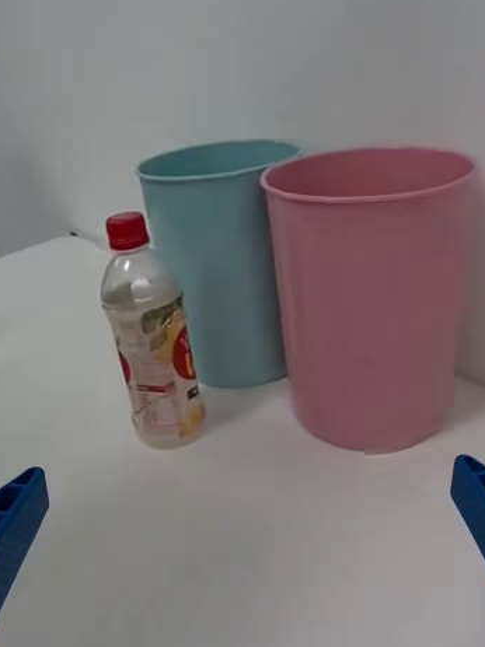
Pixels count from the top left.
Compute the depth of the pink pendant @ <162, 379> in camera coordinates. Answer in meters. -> not found
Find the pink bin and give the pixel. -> <366, 290>
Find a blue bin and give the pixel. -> <220, 263>
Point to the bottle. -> <153, 353>
